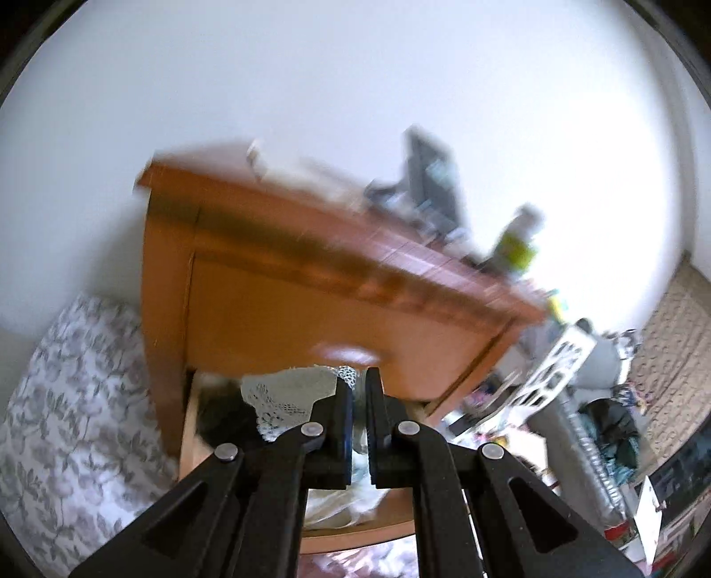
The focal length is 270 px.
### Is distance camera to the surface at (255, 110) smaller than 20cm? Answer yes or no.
no

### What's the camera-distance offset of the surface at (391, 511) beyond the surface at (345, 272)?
around 7.1cm

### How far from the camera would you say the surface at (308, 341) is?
around 28.4cm

